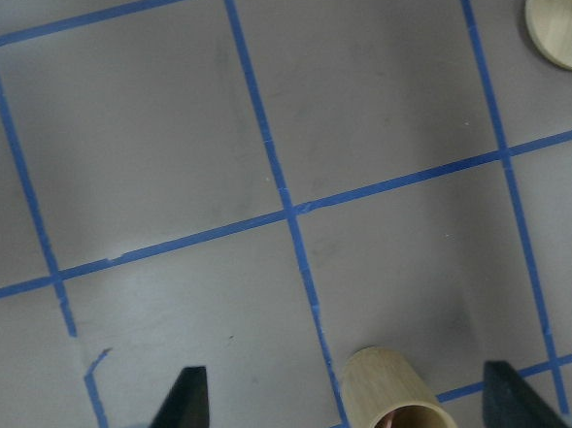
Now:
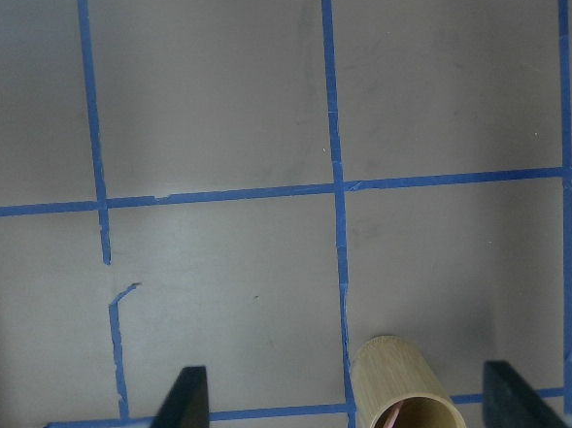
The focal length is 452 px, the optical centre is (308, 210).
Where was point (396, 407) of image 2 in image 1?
[387, 419]
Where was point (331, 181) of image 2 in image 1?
[281, 207]
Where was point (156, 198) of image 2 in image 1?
[110, 260]
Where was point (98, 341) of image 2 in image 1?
[80, 416]
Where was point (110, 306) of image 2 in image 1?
[85, 378]
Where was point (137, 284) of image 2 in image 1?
[108, 350]
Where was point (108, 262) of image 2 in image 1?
[74, 334]
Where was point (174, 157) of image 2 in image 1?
[120, 216]
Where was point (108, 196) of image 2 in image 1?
[60, 268]
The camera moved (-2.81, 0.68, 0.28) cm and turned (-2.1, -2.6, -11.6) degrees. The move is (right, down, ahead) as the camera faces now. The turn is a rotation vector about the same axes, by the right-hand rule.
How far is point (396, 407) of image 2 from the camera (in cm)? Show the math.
Same point in image 1: (387, 419)
Lens distortion: small
Without the rotation = (387, 419) rotated by (2.1, 2.6, 11.6) degrees = (365, 414)
Shift in x = 365 - 396 = -31 px
Pixels from centre = 365 - 308 = 57 px
Depth = (focal length · move right - pixels from centre · move ahead) / shift = (452 · (-2.81) - 57 · 0.28) / (-31) = (-1270.12 - 15.96) / (-31) = -1286.08 / (-31) = 41.5 cm
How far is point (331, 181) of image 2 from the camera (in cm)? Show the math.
Same point in image 1: (281, 207)
Lens distortion: small
Without the rotation = (281, 207) rotated by (2.1, 2.6, 11.6) degrees = (304, 187)
Shift in x = 304 - 331 = -27 px
Pixels from centre = 304 - 308 = -4 px
Depth = (focal length · move right - pixels from centre · move ahead) / shift = (452 · (-2.81) - (-4) · 0.28) / (-27) = (-1270.12 - (-1.12)) / (-27) = -1269 / (-27) = 47.0 cm
